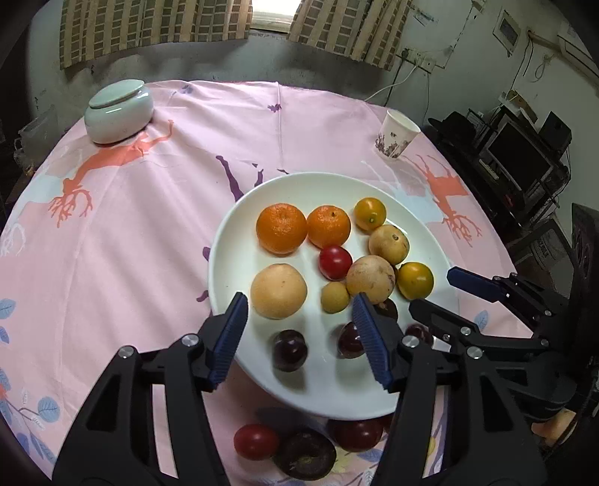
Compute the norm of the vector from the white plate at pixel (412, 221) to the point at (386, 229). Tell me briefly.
roughly 6.3 centimeters
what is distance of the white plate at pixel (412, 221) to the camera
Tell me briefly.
It's roughly 26.7 centimeters from the lens.
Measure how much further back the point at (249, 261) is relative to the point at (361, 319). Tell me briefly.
By about 10.3 centimeters.
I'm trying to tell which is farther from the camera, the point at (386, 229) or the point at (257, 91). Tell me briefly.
The point at (257, 91) is deeper.
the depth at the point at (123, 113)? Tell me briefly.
The camera is 24.4 centimeters from the point at (123, 113).
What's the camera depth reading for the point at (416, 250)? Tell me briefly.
25.8 centimeters from the camera.
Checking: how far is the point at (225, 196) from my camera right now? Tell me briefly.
About 25.7 centimeters from the camera.
